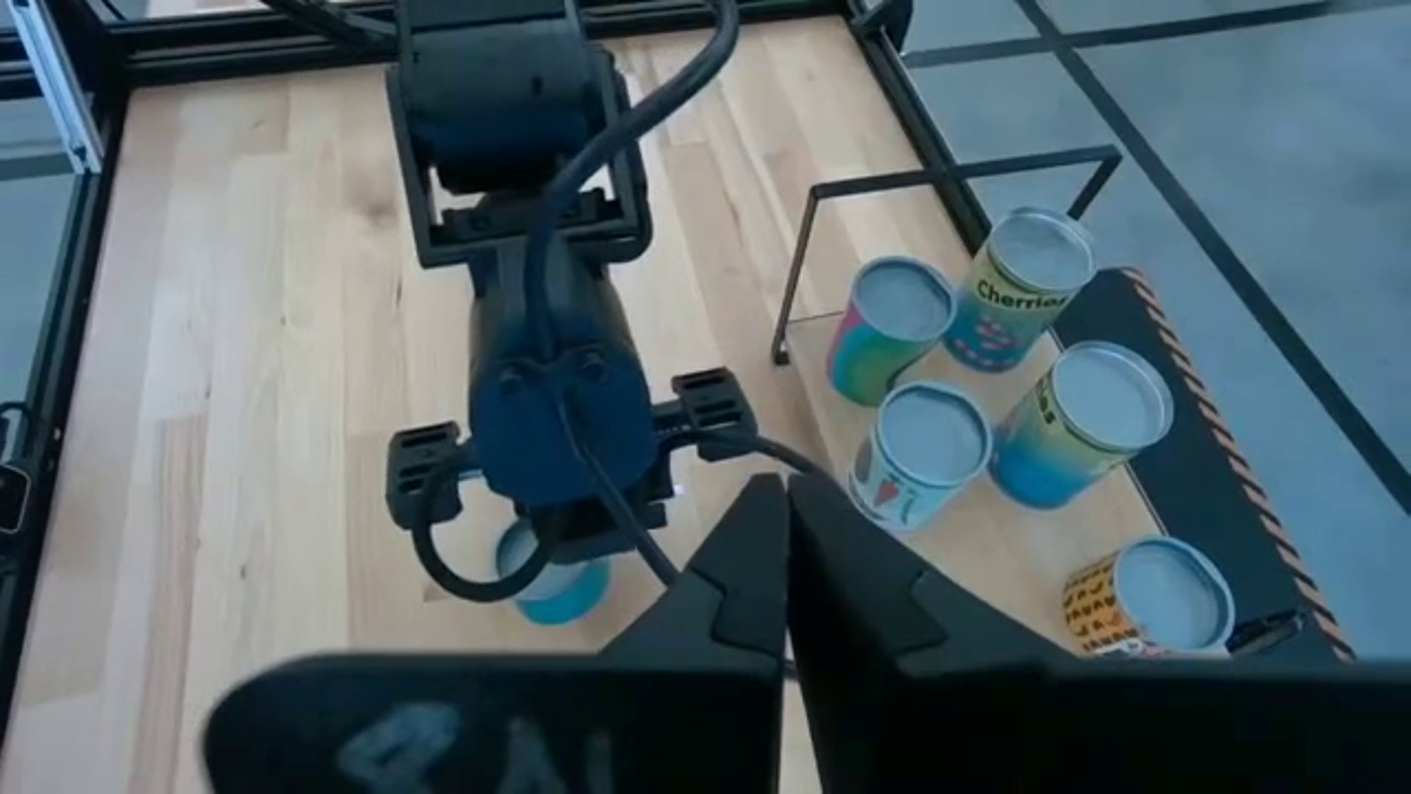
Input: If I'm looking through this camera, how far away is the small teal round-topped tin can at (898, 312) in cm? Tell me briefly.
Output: Looks like 44.1 centimeters.
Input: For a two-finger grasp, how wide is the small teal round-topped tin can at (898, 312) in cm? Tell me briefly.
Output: 5.6 centimeters or so.
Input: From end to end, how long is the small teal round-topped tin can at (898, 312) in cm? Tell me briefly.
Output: About 10.2 centimeters, I think.
